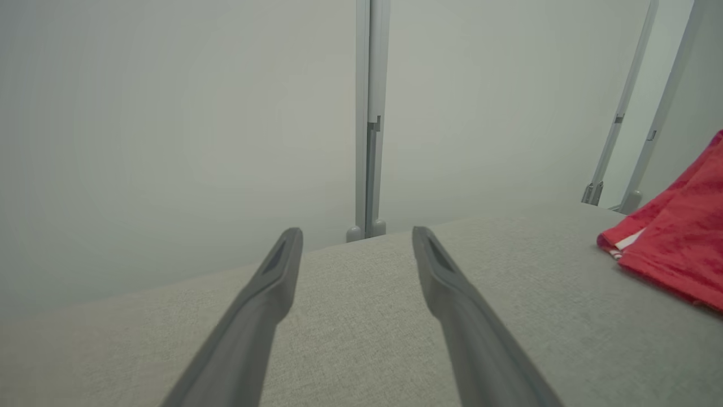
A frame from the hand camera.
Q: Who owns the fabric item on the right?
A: The photo can't tell us who owns it.
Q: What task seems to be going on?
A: Possibly handling or folding fabric.
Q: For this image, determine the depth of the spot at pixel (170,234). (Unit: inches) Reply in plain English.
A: The spot at pixel (170,234) has a depth from the camera of 20.3 inches.
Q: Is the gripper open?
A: Yes, it's open.
